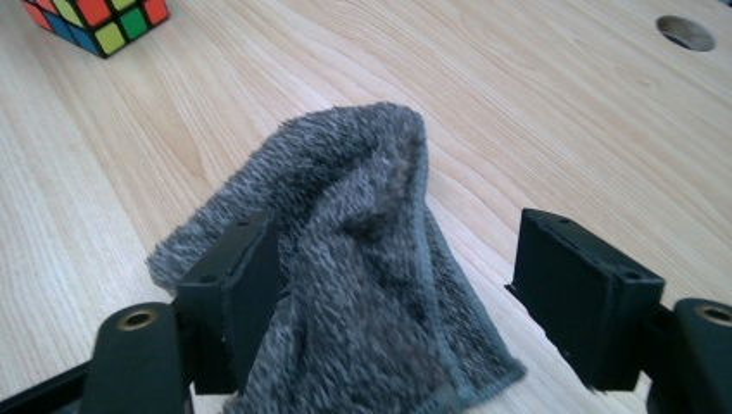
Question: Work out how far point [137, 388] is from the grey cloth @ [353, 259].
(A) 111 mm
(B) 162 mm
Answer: A

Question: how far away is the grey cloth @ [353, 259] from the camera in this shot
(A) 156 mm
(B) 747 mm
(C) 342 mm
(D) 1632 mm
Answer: A

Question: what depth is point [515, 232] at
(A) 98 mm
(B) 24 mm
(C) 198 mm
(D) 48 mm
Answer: C

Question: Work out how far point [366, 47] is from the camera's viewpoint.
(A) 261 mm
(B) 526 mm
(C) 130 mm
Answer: A

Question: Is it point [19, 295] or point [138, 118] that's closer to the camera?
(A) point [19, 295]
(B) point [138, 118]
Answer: A

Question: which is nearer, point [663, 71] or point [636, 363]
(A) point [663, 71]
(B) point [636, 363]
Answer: B

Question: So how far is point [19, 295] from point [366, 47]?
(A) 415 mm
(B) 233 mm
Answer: B

